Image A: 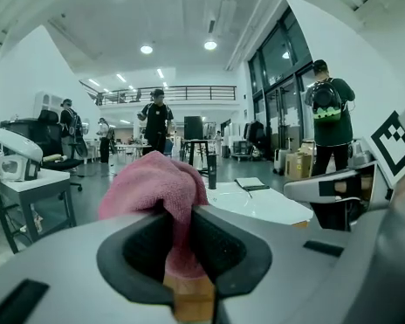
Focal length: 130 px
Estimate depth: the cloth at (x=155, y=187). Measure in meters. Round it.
0.1

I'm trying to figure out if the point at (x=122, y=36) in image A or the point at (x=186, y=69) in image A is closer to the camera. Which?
point at (x=122, y=36) in image A

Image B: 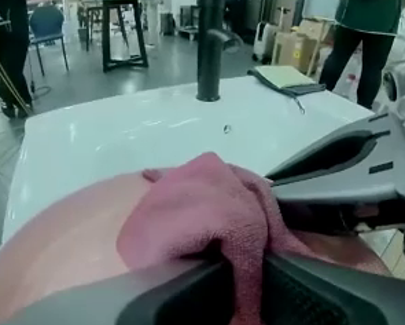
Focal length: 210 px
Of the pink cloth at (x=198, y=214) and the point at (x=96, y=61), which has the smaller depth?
pink cloth at (x=198, y=214)

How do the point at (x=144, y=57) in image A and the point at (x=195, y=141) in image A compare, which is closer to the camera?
point at (x=195, y=141) in image A

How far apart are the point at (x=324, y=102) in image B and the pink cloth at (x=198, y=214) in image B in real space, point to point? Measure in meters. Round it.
0.4

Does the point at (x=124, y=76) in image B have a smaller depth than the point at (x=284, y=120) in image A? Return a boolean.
True

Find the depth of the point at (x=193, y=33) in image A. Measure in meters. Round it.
3.4

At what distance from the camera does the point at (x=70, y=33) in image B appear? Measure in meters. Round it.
3.3

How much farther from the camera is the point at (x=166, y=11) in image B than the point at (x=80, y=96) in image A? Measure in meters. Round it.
1.5

